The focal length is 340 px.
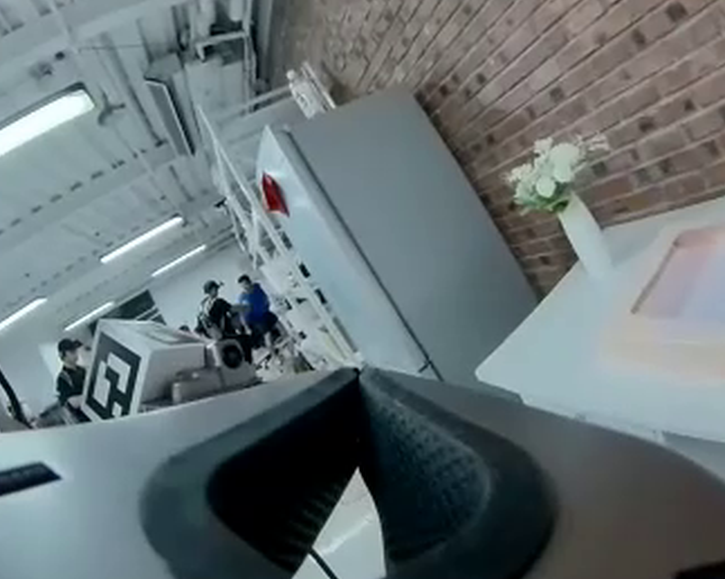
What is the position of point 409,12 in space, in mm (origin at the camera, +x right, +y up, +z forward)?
(166, 933, 902)

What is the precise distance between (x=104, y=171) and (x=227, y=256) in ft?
6.19

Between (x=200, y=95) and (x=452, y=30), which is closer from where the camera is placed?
(x=452, y=30)

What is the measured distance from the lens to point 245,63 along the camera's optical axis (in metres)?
1.96

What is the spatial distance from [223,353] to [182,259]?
4670 millimetres

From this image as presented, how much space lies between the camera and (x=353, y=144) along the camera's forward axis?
38.80 inches

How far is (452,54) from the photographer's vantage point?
0.90 metres

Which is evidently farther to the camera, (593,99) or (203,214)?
(203,214)

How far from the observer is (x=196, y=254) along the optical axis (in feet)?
14.10

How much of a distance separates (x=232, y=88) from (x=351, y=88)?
136.4 centimetres

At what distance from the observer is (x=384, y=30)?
3.421 feet

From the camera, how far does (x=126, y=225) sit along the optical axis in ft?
13.21

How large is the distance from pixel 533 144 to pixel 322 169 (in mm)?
649

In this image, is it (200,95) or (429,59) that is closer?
(429,59)

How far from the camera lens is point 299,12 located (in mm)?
1384

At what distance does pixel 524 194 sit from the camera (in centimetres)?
65.8

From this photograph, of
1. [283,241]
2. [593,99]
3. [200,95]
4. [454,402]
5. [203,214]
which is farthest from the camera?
[203,214]

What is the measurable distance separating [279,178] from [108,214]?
3858 mm

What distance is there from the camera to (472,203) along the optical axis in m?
1.13

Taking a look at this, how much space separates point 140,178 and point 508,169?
143.40 inches

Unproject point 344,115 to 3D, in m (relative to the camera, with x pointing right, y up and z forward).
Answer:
(-0.059, 0.549, 0.978)

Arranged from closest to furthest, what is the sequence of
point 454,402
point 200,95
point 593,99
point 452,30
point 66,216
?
point 454,402 → point 593,99 → point 452,30 → point 200,95 → point 66,216

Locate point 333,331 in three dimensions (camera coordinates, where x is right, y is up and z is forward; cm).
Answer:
(-12.9, -18.6, 153.2)
